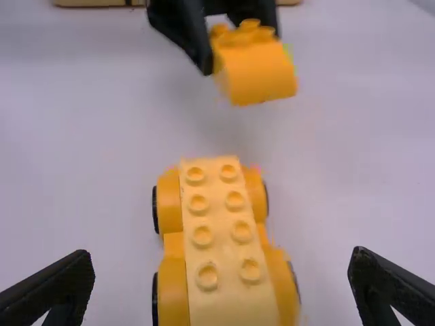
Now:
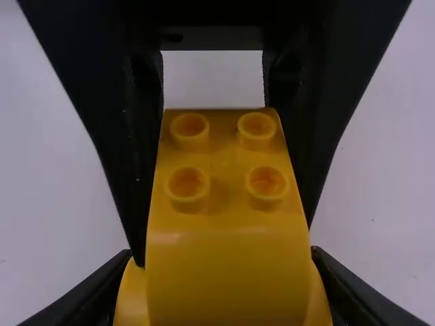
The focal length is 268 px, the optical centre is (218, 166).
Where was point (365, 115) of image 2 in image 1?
[303, 137]
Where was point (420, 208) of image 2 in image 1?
[341, 206]
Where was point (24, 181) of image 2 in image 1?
[33, 212]
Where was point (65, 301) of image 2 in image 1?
on the gripper
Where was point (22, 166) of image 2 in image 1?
[30, 200]
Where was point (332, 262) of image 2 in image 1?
on the gripper
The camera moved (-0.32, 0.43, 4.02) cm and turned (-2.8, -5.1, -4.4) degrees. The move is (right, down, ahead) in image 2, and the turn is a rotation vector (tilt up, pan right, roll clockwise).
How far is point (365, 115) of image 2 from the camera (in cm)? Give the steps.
Match in image 1: (303, 137)
Lens distortion: small
With the camera's turn undone = (303, 137) rotated by (2.8, 5.1, 4.4) degrees = (333, 130)
Disparity in x = 333 - 365 = -32 px
Pixels from centre = 333 - 218 = 115 px
Depth = (focal length * move right - pixels from centre * move ahead) / disparity = (268 * (-0.32) - 115 * 4.02) / (-32) = (-85.76 - 462.3) / (-32) = -548.06 / (-32) = 17.1 cm
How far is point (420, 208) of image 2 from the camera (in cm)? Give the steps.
Match in image 1: (341, 206)
Lens distortion: small
With the camera's turn undone = (341, 206) rotated by (2.8, 5.1, 4.4) degrees = (367, 205)
Disparity in x = 367 - 420 = -53 px
Pixels from centre = 367 - 218 = 149 px
Depth = (focal length * move right - pixels from centre * move ahead) / disparity = (268 * (-0.32) - 149 * 4.02) / (-53) = (-85.76 - 598.98) / (-53) = -684.74 / (-53) = 12.9 cm
